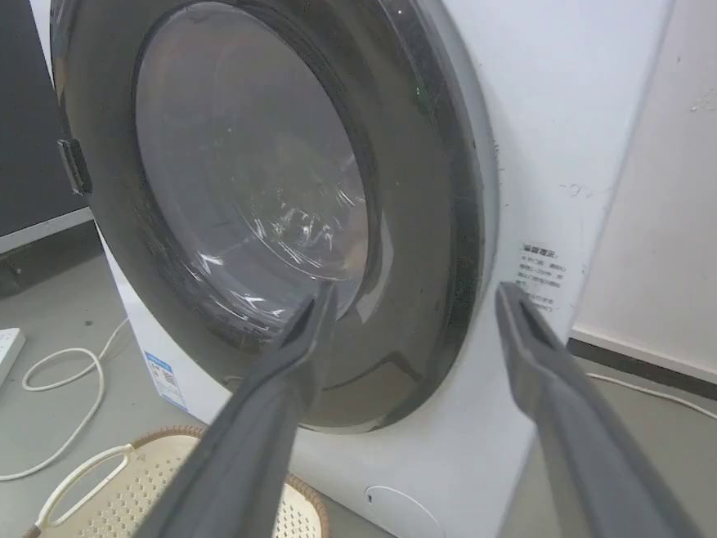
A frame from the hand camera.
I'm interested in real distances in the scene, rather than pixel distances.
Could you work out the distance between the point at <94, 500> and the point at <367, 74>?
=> 57.1 cm
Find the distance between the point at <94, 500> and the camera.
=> 49.9 cm
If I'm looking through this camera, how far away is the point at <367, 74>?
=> 23.5 cm
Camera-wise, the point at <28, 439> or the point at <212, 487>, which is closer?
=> the point at <212, 487>
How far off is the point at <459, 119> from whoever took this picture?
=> 21.0 cm
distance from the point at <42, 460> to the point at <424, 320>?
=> 75.1 cm
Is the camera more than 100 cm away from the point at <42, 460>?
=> no
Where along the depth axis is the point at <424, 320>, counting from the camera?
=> 27.7 cm
